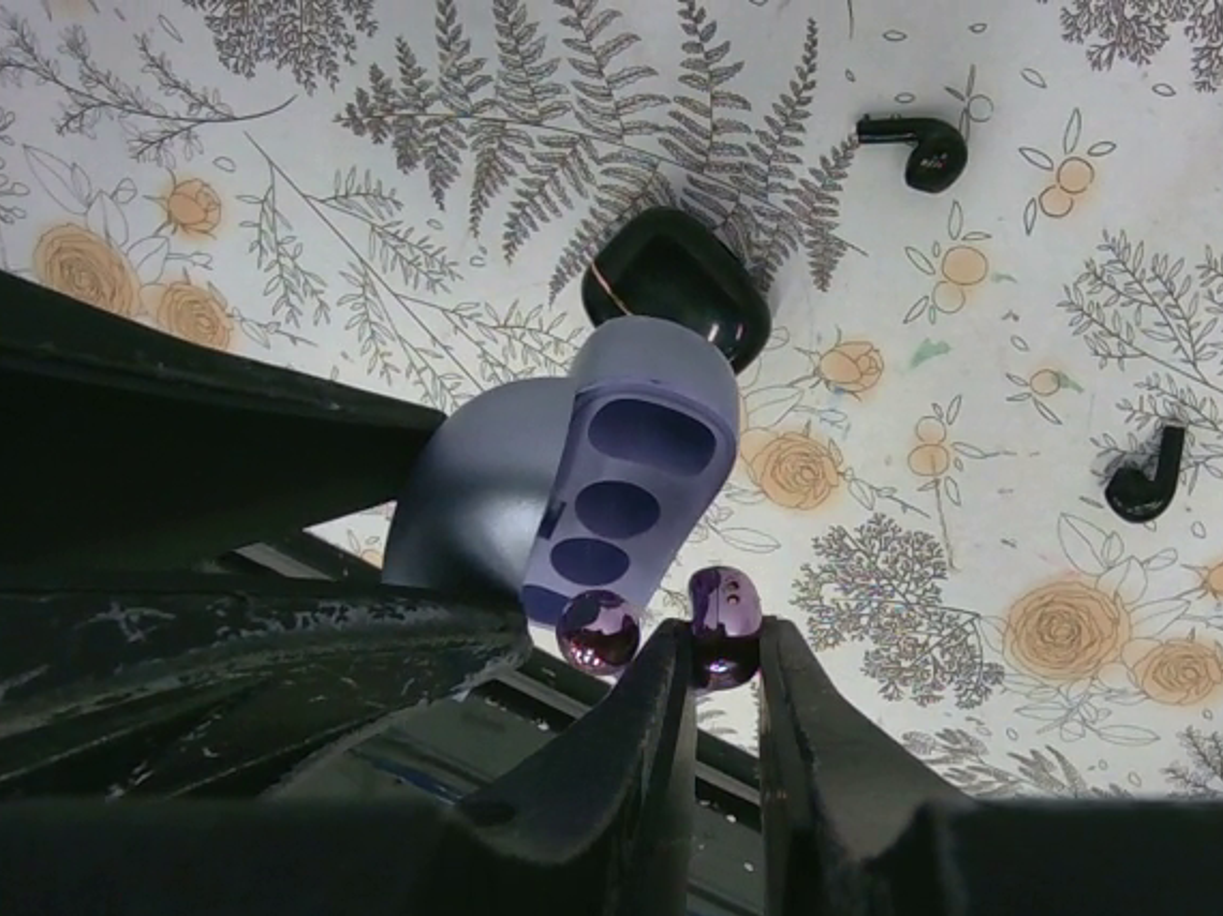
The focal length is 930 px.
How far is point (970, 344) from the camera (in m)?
0.276
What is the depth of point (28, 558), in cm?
11.7
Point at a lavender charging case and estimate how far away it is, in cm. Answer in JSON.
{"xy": [567, 477], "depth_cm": 13.1}
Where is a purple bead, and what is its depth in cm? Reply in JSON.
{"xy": [599, 621], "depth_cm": 13.8}
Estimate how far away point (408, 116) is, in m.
0.275
